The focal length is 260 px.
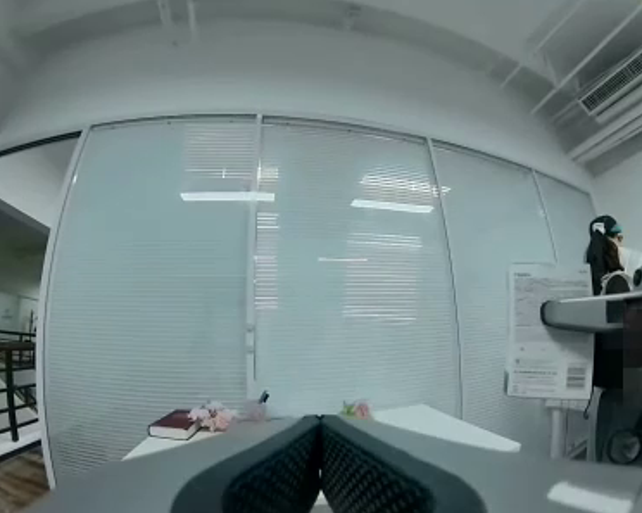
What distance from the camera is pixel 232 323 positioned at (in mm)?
1134

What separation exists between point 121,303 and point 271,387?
32.69 inches

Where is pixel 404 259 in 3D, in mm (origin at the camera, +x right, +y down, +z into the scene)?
(461, 14, 1399)

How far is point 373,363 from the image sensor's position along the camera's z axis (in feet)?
3.931

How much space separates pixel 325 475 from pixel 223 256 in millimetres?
1229

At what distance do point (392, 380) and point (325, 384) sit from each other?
1.148 feet

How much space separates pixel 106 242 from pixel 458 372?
2015 millimetres

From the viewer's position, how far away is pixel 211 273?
3.880ft

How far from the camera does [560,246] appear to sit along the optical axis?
1.763 m

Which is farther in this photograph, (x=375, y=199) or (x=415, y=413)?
(x=375, y=199)

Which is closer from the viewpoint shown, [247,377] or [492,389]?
[247,377]

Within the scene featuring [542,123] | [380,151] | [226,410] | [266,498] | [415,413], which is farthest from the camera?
[542,123]

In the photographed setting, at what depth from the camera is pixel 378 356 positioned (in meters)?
1.213

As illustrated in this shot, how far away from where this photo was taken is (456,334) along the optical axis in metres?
1.329

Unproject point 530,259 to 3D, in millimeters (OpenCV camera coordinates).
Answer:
(1546, -13, 1623)

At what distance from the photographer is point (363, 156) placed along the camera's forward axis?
156.0cm

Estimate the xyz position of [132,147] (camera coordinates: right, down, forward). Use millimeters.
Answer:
(-1094, -664, 1297)

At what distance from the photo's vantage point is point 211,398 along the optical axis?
1014 millimetres

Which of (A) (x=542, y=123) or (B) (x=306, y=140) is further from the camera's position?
(A) (x=542, y=123)

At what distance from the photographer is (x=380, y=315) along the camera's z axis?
1.279m

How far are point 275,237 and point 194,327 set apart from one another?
1.908ft

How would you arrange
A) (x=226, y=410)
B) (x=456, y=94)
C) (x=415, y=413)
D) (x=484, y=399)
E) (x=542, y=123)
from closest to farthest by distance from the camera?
1. (x=226, y=410)
2. (x=415, y=413)
3. (x=484, y=399)
4. (x=456, y=94)
5. (x=542, y=123)

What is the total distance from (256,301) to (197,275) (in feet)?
1.014
